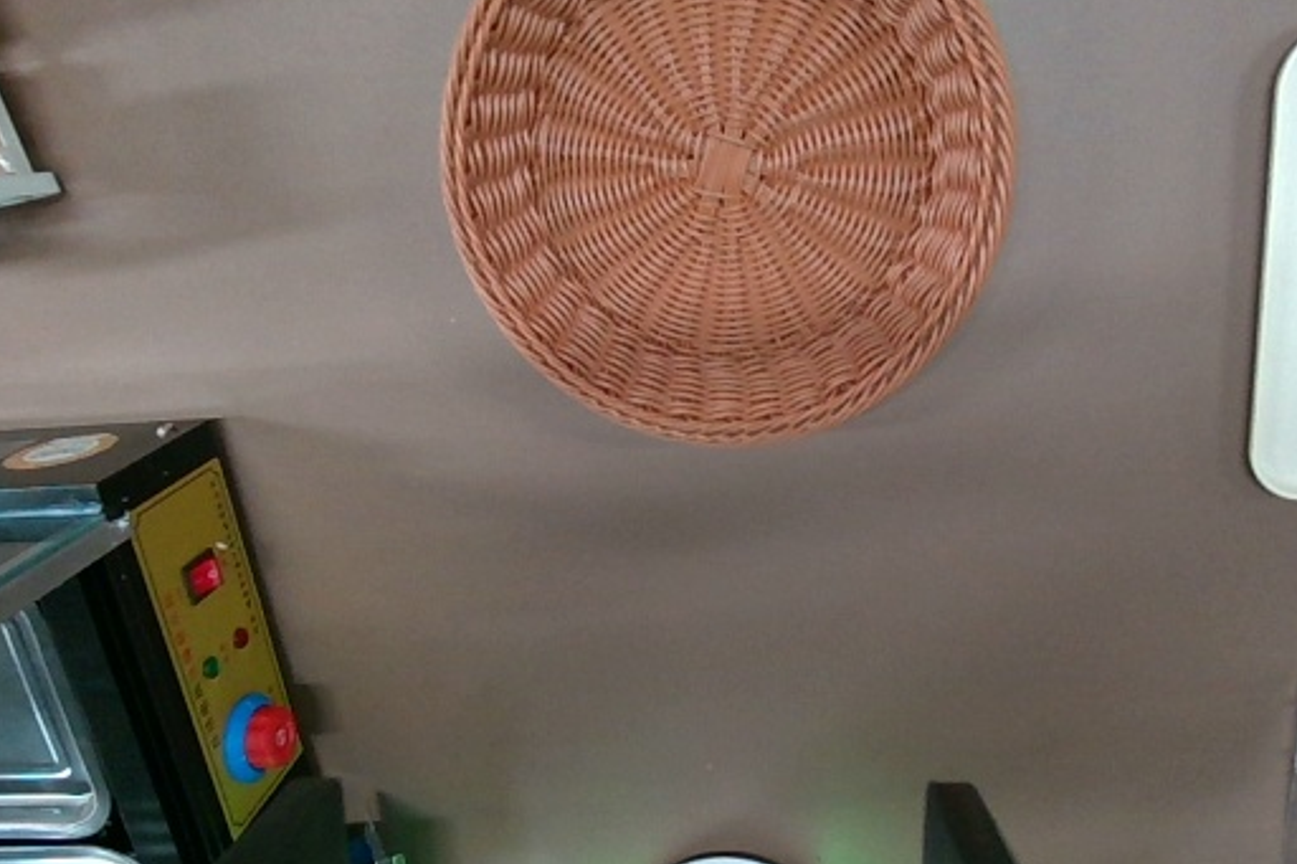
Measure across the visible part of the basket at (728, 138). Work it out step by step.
Real size ≈ 28.9 cm
Edge pixels: (442, 152), (1012, 152)
Apparent size = 1012 - 442 = 570 px
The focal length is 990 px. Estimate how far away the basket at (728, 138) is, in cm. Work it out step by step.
Depth = focal length * real size / apparent size = 990 * 28.9 / 570 = 50.2 cm
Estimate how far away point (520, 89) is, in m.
0.523
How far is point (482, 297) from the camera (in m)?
0.536
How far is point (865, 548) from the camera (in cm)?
63.1
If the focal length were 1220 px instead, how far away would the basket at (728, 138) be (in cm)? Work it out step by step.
Depth = focal length * real size / apparent size = 1220 * 28.9 / 570 = 61.9 cm
